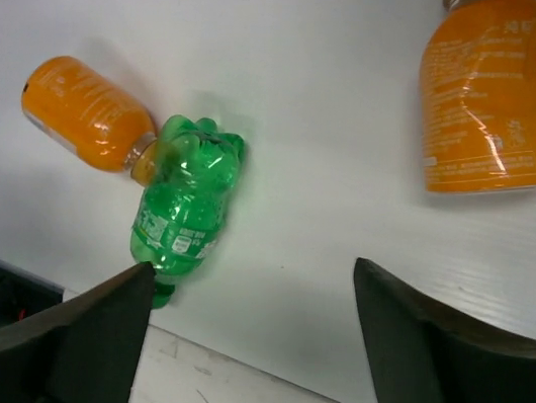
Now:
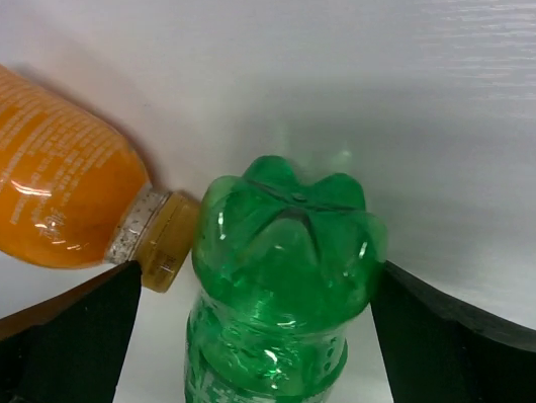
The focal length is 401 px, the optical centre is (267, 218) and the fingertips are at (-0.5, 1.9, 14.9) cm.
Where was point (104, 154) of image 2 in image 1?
[130, 111]
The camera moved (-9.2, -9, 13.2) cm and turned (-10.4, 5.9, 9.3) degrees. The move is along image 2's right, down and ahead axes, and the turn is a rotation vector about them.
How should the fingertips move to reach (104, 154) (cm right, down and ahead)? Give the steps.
Match in image 1: (130, 111)
Lens distortion: small
With the camera's turn undone = (130, 111) rotated by (10.4, -5.9, -9.3) degrees = (47, 52)
Disparity in y = 52 − 154 = -102 px
Pixels from centre = 52 − 218 = -166 px
Depth = (focal length × move down − pixels from centre × move ahead) ÷ disparity = (401 × (-9) − (-166) × 13.2) ÷ (-102) = (-3609 − (-2191.2)) ÷ (-102) = -1417.8 ÷ (-102) = 13.9 cm
Right of the camera = (x − centre x) × depth ÷ focal length = (104 − 267) × 13.9 ÷ 401 = -5.7 cm
Down from the camera = (y − centre y) × depth ÷ focal length = (154 − 218) × 13.9 ÷ 401 = -2.2 cm
From the fingertips = (right, down, depth) − fingertips = (-5.7, -2.2, 13.9) − (-0.5, 1.9, 14.9) = (-5.2, -4.1, -1.0) cm
Between the fingers? no
